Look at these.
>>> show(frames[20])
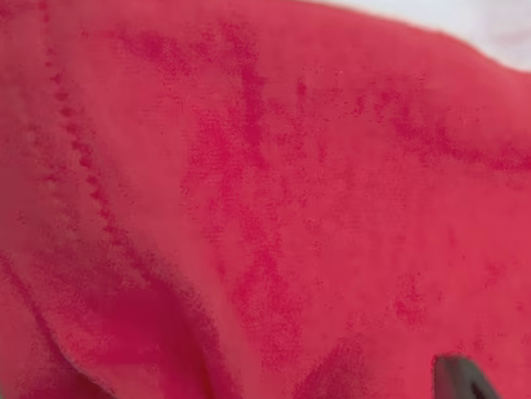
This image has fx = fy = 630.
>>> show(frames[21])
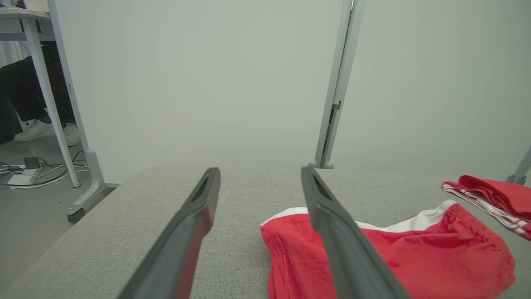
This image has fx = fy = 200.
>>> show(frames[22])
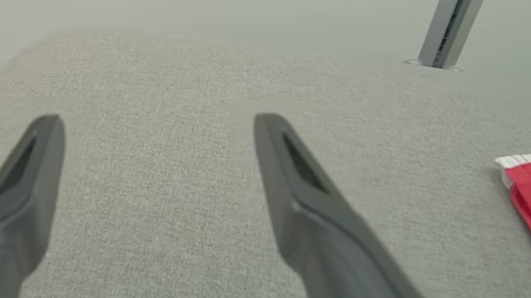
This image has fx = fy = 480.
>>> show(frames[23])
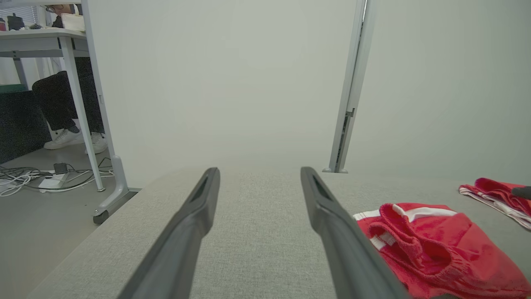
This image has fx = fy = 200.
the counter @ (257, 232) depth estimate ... 30.9 cm
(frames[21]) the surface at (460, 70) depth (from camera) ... 74.0 cm
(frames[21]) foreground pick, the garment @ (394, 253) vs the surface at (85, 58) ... the garment @ (394, 253)
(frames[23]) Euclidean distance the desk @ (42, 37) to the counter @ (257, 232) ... 125.1 cm
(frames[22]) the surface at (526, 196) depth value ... 34.5 cm
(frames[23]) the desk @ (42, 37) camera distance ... 81.4 cm
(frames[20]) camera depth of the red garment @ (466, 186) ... 12.7 cm
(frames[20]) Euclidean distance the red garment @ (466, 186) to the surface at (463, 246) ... 1.2 cm
